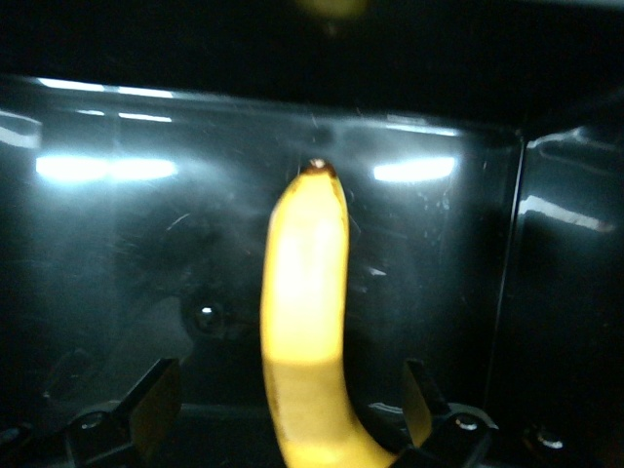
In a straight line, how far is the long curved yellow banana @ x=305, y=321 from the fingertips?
Roughly 3.2 cm
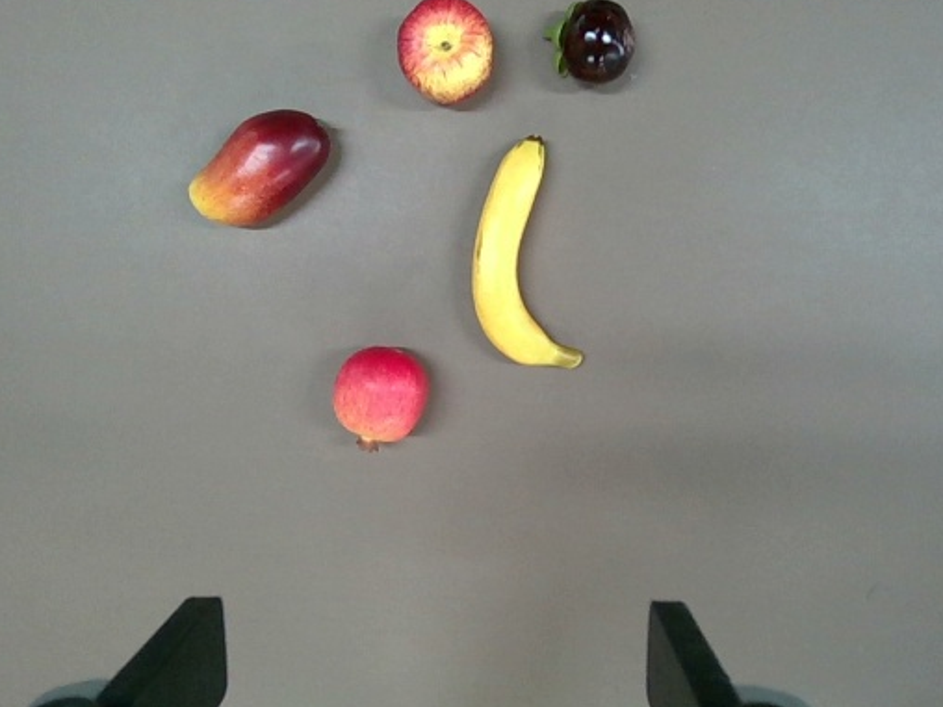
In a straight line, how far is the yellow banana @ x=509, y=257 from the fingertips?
Roughly 44.7 cm
